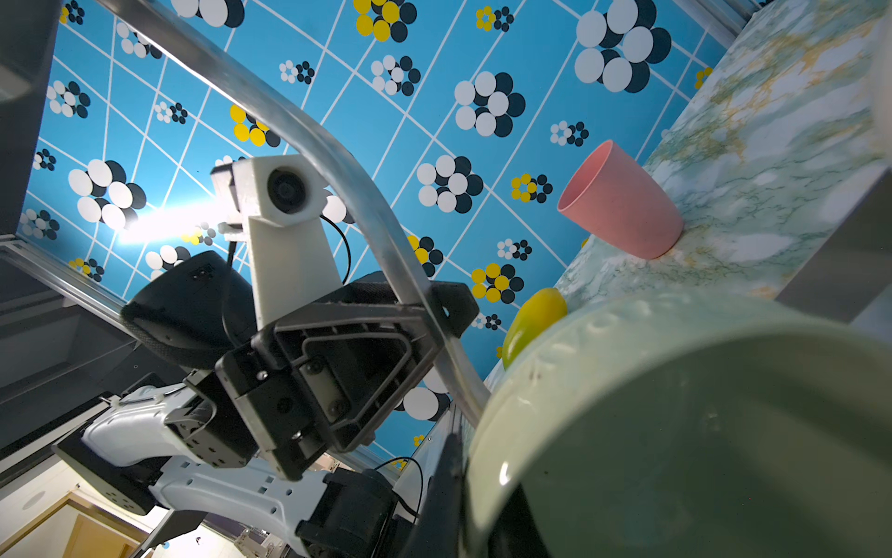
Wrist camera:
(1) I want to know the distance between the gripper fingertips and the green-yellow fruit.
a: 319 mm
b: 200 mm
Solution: a: 319 mm
